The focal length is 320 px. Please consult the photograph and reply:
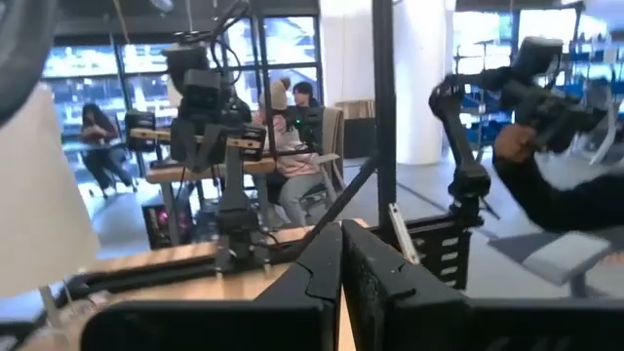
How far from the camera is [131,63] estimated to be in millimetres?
3476

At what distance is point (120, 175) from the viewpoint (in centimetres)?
357.5

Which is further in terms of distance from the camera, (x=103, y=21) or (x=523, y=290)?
(x=103, y=21)

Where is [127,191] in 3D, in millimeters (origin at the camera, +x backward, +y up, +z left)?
(-3646, -151, 2170)

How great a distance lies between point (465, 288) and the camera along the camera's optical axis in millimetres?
878

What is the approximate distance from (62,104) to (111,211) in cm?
139.3

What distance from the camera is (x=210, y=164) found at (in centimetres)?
41.4

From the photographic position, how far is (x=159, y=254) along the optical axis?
814 mm

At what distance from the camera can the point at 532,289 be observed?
6.026ft

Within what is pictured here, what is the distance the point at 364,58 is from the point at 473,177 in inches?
139.05

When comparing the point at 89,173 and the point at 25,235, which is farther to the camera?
the point at 89,173

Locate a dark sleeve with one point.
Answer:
(574, 195)

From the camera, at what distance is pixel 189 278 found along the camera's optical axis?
69.8cm

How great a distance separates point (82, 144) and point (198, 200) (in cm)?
178.2

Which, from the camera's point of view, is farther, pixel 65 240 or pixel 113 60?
pixel 113 60

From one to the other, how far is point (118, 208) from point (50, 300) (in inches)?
128.92

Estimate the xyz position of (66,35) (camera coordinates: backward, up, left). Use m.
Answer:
(-3.341, 1.530, 2.644)

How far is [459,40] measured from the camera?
4.111m
